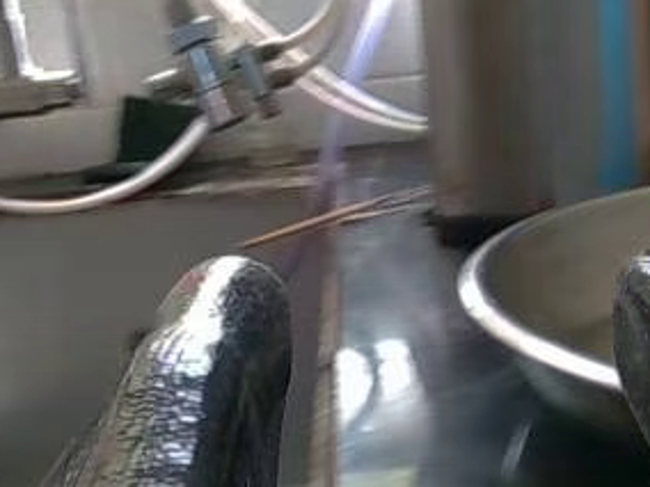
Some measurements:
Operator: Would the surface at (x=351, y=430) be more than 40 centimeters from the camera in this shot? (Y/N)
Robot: N
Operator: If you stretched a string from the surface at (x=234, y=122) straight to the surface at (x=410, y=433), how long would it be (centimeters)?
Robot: Approximately 26.7 centimeters
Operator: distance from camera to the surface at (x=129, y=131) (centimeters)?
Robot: Approximately 64.1 centimeters
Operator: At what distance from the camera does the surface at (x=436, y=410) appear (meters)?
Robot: Approximately 0.247 meters
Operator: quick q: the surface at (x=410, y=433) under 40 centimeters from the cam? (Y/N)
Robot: Y
